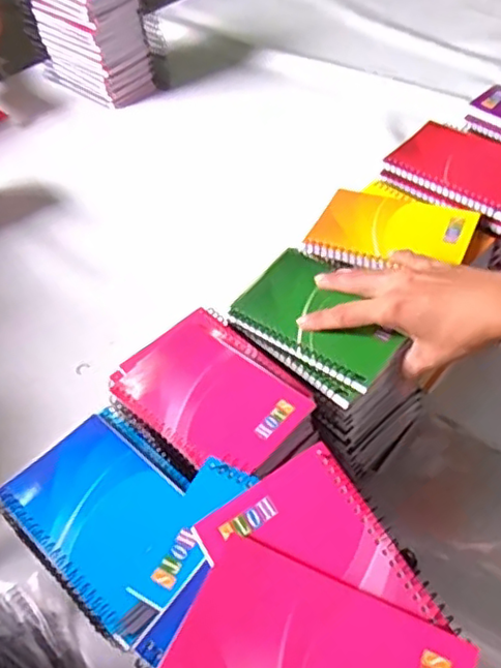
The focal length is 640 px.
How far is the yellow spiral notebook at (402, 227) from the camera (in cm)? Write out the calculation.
Edges: (313, 223), (471, 246)
True size ≈ 13.3 cm
Size in pixels = sqrt((471 - 313)^2 + (246 - 223)^2) = 160 px
Depth = focal length * true size / size in pixels = 640 * 13.3 / 160 = 53.2 cm
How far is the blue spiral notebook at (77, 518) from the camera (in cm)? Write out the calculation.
Edges: (22, 469), (152, 620)
True size ≈ 13.0 cm
Size in pixels = sqrt((152 - 22)^2 + (620 - 469)^2) = 199 px
Depth = focal length * true size / size in pixels = 640 * 13.0 / 199 = 41.8 cm
